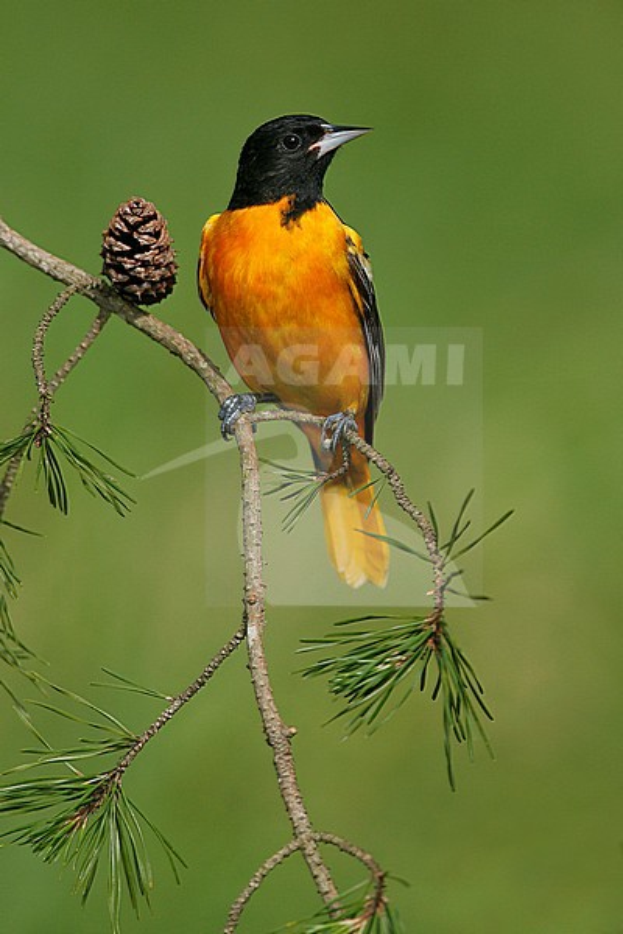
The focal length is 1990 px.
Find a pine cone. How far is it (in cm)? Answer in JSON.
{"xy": [139, 252], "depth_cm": 66.8}
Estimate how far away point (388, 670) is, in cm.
59.4
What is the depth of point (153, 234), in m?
0.678
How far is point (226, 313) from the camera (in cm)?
86.8
